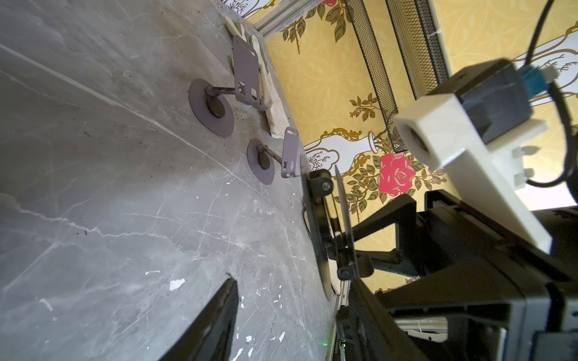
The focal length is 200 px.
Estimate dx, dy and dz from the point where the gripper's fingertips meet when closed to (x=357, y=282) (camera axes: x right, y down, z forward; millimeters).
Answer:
(29, -8, -9)

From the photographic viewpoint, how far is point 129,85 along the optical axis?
0.674 ft

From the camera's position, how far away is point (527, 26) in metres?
0.455

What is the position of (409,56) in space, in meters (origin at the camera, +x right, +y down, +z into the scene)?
(0.280, -0.261, 0.474)

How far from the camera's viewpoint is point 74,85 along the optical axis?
0.165 meters

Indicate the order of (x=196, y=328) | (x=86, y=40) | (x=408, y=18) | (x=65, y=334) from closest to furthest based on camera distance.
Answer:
(x=196, y=328) → (x=65, y=334) → (x=86, y=40) → (x=408, y=18)

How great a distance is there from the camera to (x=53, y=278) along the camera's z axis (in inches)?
5.03

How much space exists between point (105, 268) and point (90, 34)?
0.649ft

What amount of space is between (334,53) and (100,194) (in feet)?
2.047

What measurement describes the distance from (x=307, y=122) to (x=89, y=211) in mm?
584

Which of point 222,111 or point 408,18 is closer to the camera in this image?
point 222,111

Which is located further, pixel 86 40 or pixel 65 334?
pixel 86 40

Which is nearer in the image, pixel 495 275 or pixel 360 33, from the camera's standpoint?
pixel 495 275

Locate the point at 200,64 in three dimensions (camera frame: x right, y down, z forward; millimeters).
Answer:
(-139, -162, 315)

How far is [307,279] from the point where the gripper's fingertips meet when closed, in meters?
0.350

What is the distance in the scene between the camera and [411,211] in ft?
0.507

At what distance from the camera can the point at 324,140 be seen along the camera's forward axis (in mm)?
660

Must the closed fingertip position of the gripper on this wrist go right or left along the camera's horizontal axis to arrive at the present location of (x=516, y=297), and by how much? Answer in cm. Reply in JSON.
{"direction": "right", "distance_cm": 9.3}

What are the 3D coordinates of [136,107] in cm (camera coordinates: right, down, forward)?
(-15.7, -6.5, 20.5)

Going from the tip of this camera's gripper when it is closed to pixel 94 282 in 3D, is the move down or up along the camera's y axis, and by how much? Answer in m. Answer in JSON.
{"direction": "down", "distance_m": 0.021}

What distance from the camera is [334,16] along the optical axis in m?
0.572

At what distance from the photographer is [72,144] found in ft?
0.504

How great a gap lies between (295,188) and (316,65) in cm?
37.5

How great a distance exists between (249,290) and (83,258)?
0.179m

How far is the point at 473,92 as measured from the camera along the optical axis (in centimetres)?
8.8

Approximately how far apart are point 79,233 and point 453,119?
238 mm

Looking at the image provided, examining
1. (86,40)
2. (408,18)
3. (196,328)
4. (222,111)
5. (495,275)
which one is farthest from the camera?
(408,18)
